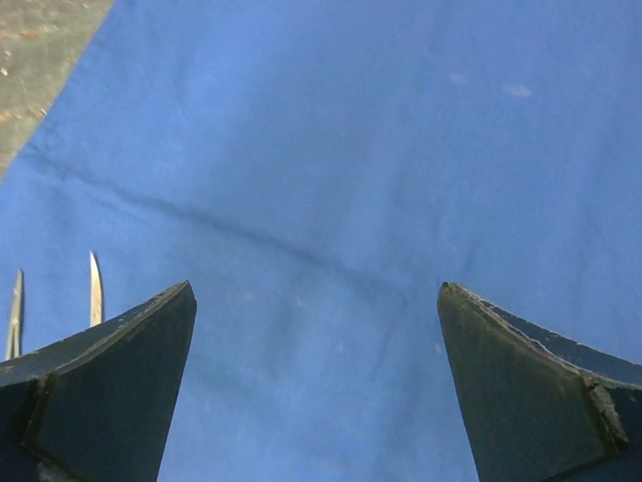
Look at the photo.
[request] left/right distance from the fingertips to the scissors @ <13, 326>
[reply] 23.8 cm to the left
[request] Forward gap along the approach axis between gripper tips and the scissors @ <13, 326>?
[reply] 8.0 cm
